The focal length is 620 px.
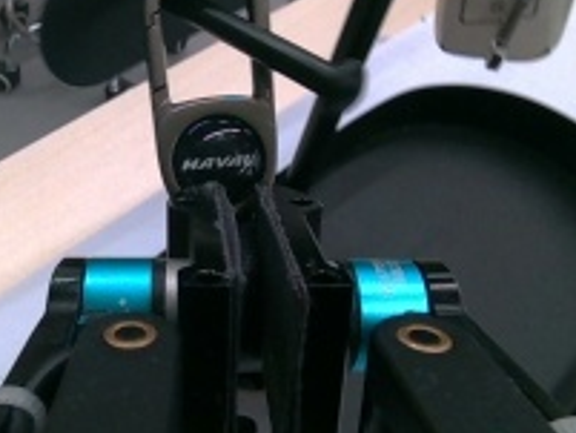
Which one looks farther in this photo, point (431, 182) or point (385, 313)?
point (431, 182)

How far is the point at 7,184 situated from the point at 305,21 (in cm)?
24.1

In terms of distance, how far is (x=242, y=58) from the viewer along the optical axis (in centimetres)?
41.0

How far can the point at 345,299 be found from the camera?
0.083 m

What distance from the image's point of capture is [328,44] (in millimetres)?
432

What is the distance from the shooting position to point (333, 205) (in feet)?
1.054

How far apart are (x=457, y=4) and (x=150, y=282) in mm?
168

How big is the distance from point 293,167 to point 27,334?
5.32 inches

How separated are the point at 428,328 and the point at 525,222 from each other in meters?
0.282

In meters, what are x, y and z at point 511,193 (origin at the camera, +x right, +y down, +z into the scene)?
(0.114, -0.012, 0.350)

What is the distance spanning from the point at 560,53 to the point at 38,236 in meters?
0.350

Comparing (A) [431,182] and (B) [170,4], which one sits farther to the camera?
(A) [431,182]

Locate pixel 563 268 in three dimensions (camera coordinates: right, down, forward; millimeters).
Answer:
(130, 25, 326)

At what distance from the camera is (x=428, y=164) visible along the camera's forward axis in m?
0.350

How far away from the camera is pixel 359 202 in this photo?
12.82 inches

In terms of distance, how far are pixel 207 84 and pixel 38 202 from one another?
135 mm

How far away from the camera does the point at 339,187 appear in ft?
1.078

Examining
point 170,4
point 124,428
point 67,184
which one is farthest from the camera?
point 67,184

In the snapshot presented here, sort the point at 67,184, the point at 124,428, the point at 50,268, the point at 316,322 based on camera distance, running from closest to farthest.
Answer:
the point at 124,428 → the point at 316,322 → the point at 50,268 → the point at 67,184

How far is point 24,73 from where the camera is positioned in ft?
4.041

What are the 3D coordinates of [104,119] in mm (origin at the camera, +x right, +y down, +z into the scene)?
(-110, -59, 360)

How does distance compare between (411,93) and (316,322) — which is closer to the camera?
(316,322)

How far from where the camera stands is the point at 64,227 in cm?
30.6
